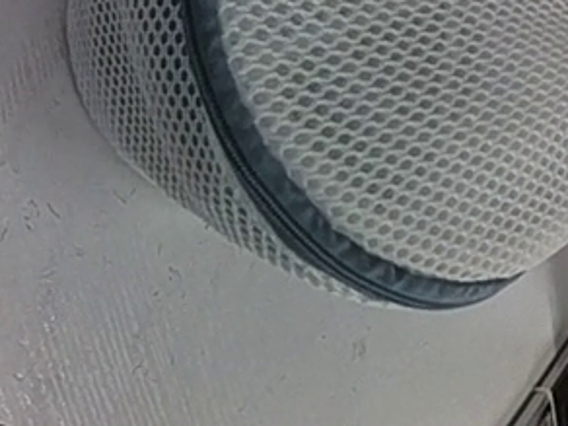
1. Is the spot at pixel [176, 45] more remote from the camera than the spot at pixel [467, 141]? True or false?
False
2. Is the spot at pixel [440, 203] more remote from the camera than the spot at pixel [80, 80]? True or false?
False
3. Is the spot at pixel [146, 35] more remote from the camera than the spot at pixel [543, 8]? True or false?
False
